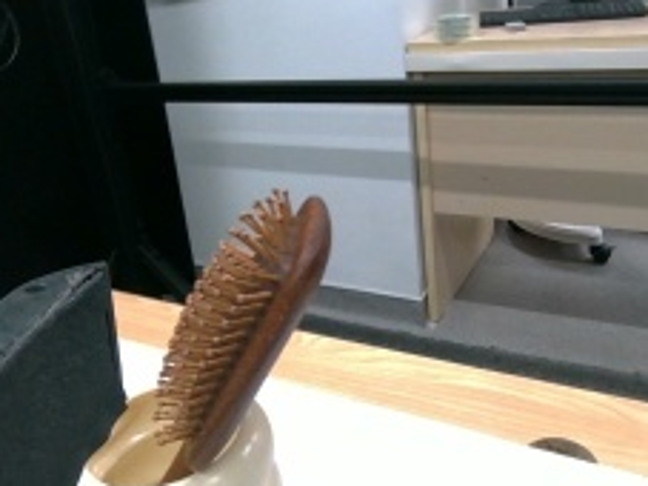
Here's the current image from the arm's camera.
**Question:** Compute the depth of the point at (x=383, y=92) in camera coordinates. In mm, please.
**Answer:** 1129 mm

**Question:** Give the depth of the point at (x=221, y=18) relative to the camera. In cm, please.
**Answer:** 155.4 cm

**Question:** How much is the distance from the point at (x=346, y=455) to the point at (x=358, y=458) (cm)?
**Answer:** 0.9 cm

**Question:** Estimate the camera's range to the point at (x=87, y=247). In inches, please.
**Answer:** 66.7 in

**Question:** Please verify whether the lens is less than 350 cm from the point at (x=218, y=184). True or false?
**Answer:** true

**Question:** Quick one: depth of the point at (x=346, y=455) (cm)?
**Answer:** 41.6 cm

